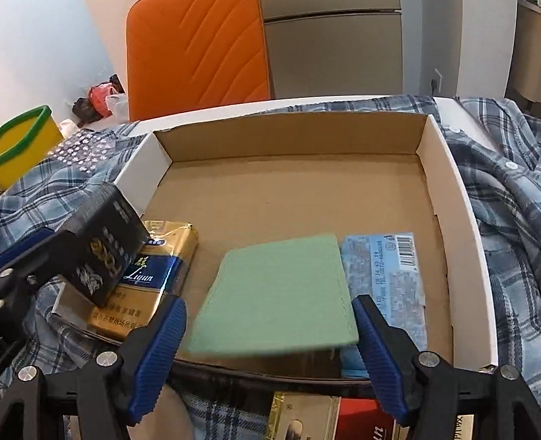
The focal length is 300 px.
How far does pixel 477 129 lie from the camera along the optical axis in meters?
0.247

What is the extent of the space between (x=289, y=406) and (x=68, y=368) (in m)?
0.167

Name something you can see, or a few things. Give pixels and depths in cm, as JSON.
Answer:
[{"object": "gold-blue pack", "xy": [157, 282], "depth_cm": 17.1}, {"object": "light blue packet", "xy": [384, 277], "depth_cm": 13.9}, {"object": "green flat pouch", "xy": [278, 296], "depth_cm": 13.1}, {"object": "black pack", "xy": [103, 253], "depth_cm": 15.8}, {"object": "shallow cardboard box", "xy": [457, 185], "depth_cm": 14.8}]

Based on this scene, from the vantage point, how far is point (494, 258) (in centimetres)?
15.2

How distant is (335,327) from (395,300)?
0.147 feet

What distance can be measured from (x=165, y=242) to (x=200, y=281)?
0.035 m

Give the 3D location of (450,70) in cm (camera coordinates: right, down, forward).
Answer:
(70.3, -58.4, 90.0)

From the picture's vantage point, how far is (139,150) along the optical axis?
0.234 metres

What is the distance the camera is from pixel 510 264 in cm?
14.5

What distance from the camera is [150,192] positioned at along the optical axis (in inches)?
9.80

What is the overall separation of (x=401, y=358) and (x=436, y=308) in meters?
0.091

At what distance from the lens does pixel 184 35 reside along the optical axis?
1.548 ft

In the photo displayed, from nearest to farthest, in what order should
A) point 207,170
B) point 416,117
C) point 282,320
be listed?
point 282,320, point 416,117, point 207,170

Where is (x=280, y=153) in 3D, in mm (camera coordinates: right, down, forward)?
(9, -56, 248)

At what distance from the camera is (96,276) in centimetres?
15.4

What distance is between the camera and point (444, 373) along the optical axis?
0.209 ft

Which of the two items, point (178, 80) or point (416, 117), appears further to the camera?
point (178, 80)

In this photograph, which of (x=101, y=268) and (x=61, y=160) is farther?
(x=61, y=160)
